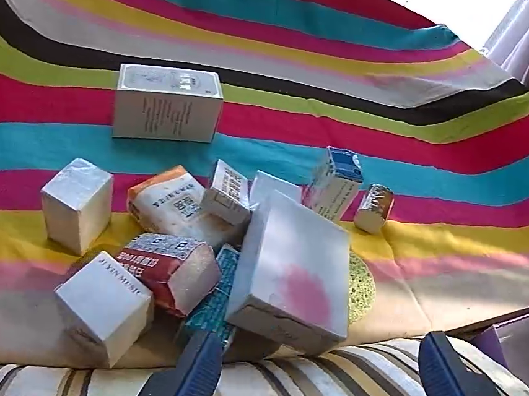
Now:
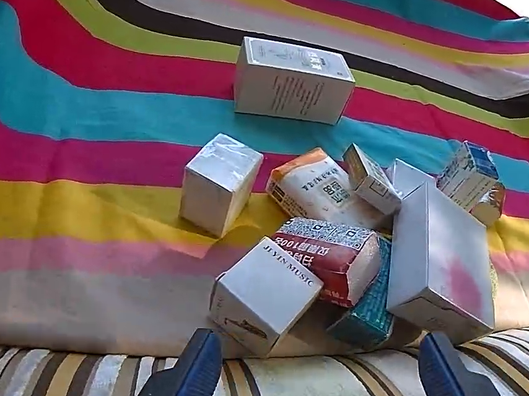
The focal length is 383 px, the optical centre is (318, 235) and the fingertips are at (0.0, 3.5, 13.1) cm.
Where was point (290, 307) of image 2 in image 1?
[117, 317]
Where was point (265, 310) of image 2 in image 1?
[94, 320]
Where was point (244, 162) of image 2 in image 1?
[94, 183]
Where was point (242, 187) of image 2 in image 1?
[91, 207]
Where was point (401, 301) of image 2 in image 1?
[234, 311]
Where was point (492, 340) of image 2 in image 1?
[359, 349]
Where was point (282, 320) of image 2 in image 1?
[107, 329]
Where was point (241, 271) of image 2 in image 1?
[77, 283]
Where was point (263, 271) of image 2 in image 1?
[97, 283]
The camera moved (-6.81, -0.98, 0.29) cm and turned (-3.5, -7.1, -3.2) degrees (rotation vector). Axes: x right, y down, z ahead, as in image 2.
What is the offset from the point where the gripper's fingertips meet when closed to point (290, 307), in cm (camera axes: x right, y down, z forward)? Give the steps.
In image 1: (117, 317)
Lens distortion: too large to triangulate
Depth by eye ≈ 18.3 cm
Right of the camera = (x − centre x) × depth ÷ focal length = (290 − 318) × 18.3 ÷ 383 = -1.3 cm
Down from the camera = (y − centre y) × depth ÷ focal length = (307 − 235) × 18.3 ÷ 383 = 3.4 cm
From the fingertips = (right, down, depth) − fingertips = (-1.3, 3.4, 18.3) − (0.0, 3.5, 13.1) = (-1.3, -0.1, 5.2) cm
Between the fingers? no
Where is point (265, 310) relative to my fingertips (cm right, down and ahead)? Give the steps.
In image 1: (94, 320)
Lens distortion: too large to triangulate
Depth by eye ≈ 17.7 cm
Right of the camera = (x − centre x) × depth ÷ focal length = (265 − 318) × 17.7 ÷ 383 = -2.4 cm
Down from the camera = (y − centre y) × depth ÷ focal length = (310 − 235) × 17.7 ÷ 383 = 3.5 cm
From the fingertips = (right, down, depth) − fingertips = (-2.4, 3.5, 17.7) − (0.0, 3.5, 13.1) = (-2.4, 0.0, 4.6) cm
Between the fingers? no
